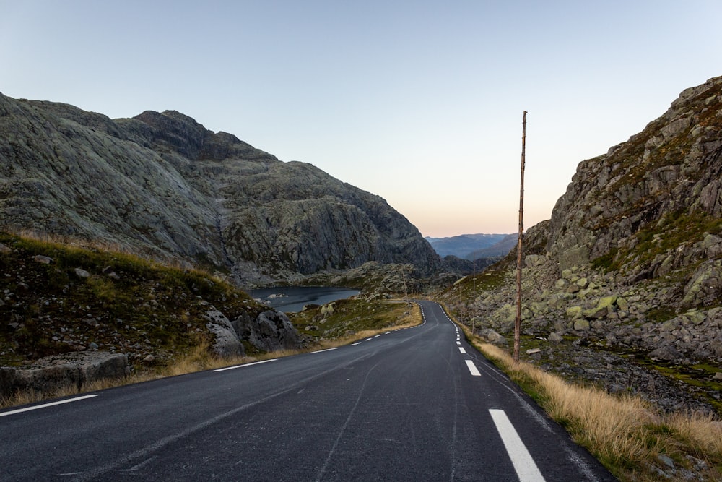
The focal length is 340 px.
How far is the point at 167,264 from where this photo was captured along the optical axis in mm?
17016

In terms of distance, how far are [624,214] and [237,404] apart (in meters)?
60.5

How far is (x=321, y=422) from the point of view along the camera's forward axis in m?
4.67

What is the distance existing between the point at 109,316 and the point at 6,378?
5.08 m

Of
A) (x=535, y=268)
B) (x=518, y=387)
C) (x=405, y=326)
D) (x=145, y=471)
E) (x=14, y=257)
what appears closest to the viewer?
(x=145, y=471)

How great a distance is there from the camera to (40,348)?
9164mm

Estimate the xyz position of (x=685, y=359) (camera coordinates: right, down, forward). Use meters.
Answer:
(20.50, 7.48, 21.47)

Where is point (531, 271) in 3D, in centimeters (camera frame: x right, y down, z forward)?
(3229, 576, 6456)

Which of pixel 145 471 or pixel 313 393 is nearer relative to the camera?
pixel 145 471

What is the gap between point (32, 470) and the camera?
311cm

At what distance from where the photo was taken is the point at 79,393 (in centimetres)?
719

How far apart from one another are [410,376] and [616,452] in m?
5.54

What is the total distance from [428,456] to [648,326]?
112 feet

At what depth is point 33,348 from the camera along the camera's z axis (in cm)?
908

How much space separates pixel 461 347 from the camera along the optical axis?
1994 centimetres

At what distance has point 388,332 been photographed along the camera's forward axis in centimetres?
3934

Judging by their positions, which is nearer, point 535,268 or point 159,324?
point 159,324

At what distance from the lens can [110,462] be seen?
3242 millimetres

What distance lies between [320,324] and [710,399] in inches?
2560

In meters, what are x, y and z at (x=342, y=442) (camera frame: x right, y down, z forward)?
(-0.21, 2.31, 3.91)

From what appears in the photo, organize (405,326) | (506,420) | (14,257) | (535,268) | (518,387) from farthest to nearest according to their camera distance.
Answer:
(535,268) > (405,326) > (14,257) > (518,387) > (506,420)

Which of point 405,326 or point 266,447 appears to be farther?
point 405,326

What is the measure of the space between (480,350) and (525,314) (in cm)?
2946
